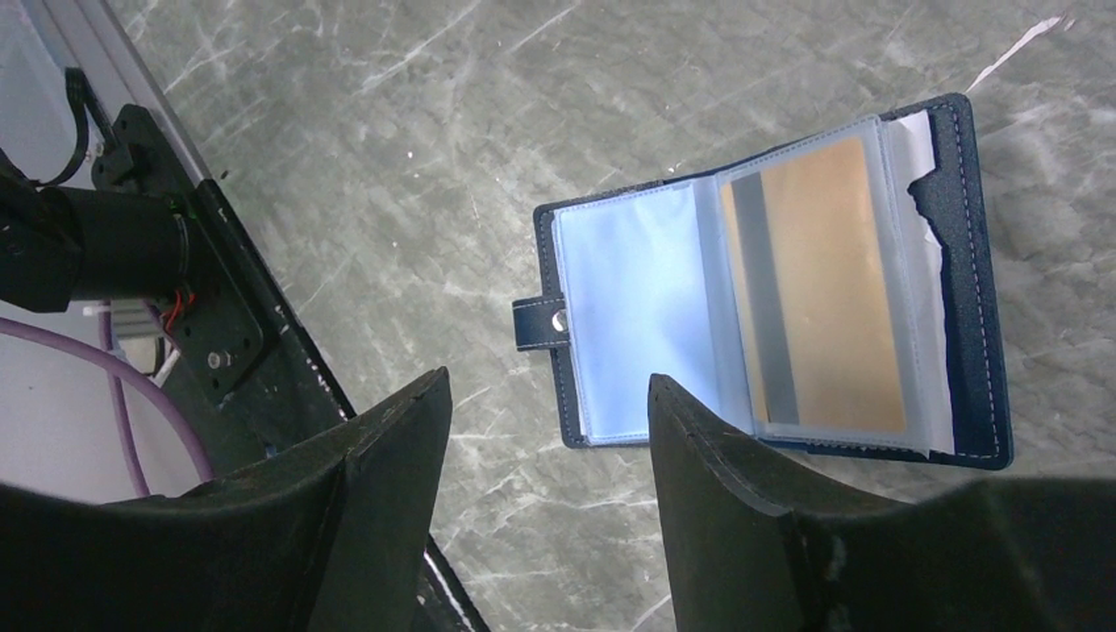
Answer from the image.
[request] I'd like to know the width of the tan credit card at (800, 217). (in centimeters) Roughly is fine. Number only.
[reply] 5
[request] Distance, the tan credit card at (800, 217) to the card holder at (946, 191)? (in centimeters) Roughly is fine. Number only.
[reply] 4
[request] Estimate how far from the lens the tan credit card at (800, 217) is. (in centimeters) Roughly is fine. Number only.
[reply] 18
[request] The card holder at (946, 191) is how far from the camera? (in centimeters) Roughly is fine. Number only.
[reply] 15
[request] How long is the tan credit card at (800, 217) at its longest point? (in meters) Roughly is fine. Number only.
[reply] 0.09
